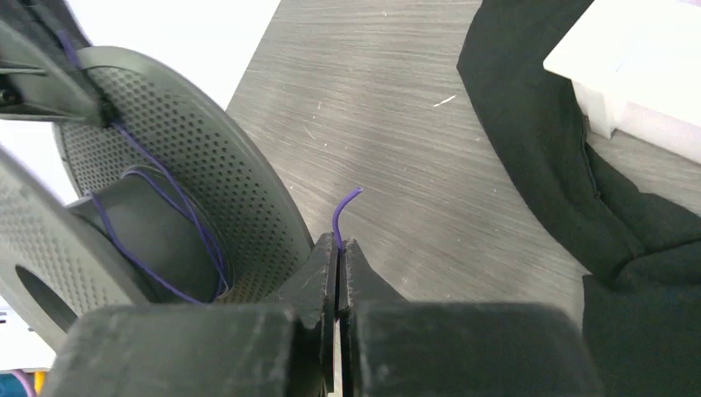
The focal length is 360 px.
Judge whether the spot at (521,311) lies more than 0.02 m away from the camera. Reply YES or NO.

YES

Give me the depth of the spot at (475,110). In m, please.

Approximately 0.334 m

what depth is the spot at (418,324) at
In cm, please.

Approximately 3.3 cm

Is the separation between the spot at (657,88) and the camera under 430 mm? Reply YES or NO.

YES

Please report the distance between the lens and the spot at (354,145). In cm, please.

Approximately 42.9 cm

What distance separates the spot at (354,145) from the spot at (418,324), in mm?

Approximately 404 mm

